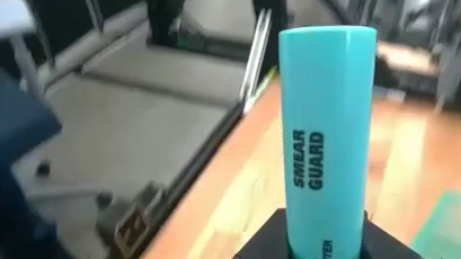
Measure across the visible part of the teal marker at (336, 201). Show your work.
True size ≈ 1.6 cm
Endpoints: (285, 201), (364, 201)
Apparent size = 364 − 285 = 79 px
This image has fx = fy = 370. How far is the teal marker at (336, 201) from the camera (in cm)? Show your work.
Distance = focal length × true size ÷ apparent size = 370 × 1.6 ÷ 79 = 7.5 cm
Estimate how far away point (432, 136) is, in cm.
56.6
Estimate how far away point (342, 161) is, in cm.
6.9
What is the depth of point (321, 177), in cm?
7.0
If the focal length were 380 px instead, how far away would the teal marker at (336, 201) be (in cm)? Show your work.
Distance = focal length × true size ÷ apparent size = 380 × 1.6 ÷ 79 = 7.7 cm
